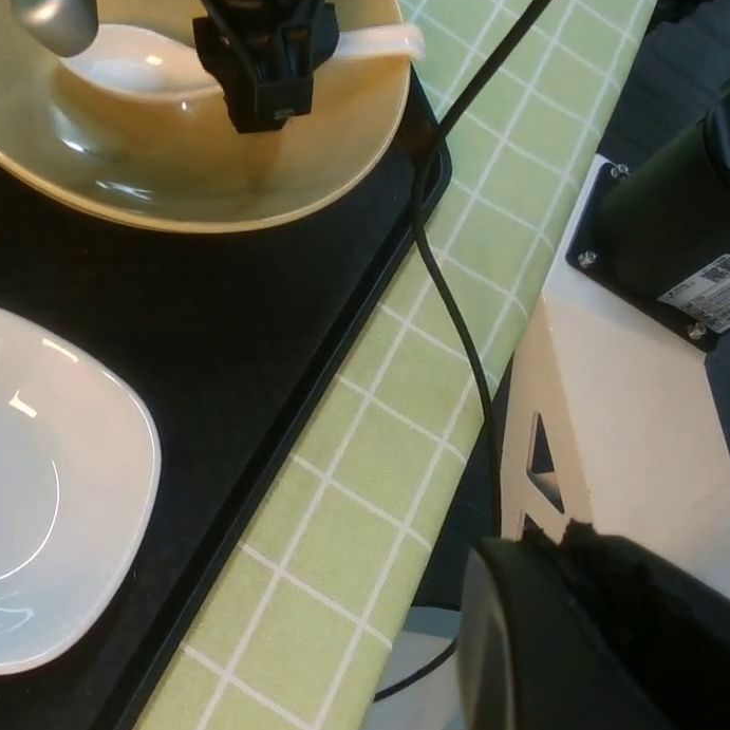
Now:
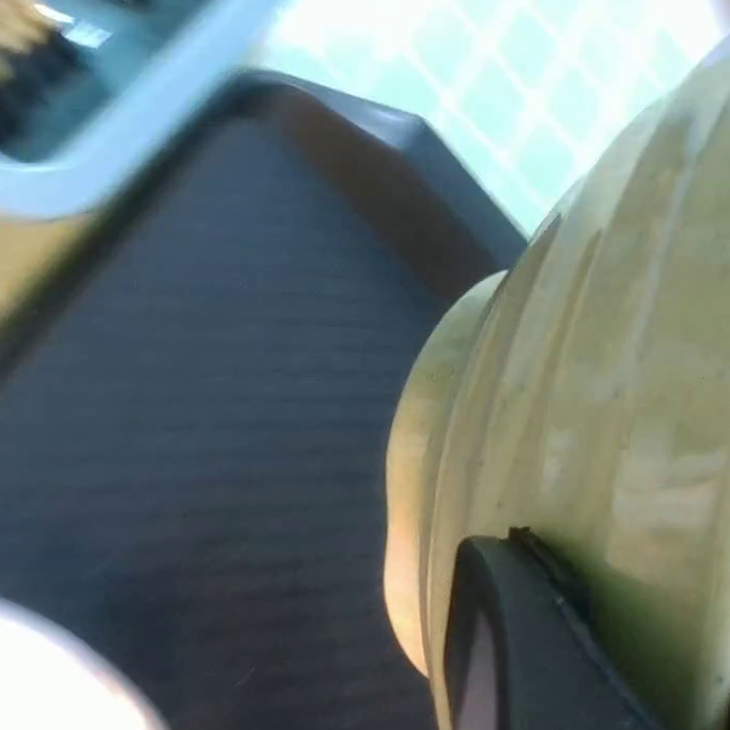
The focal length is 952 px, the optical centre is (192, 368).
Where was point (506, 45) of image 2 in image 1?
out of view
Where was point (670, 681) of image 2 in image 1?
on the gripper
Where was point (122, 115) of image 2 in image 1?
out of view
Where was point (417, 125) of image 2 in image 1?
out of view
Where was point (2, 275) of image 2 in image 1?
out of view
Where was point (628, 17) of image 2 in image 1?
out of view
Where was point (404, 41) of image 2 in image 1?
out of view
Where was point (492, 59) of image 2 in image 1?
out of view
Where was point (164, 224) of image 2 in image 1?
out of view
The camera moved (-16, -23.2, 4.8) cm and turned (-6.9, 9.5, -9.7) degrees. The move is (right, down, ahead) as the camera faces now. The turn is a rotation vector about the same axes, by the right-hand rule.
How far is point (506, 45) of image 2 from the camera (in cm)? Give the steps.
Same point in image 1: out of view, so can't triangulate
Depth by eye: about 48.0 cm
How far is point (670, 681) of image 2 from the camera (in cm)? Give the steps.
Same point in image 1: it moves with the camera, so can't triangulate
Depth by eye: about 8.8 cm
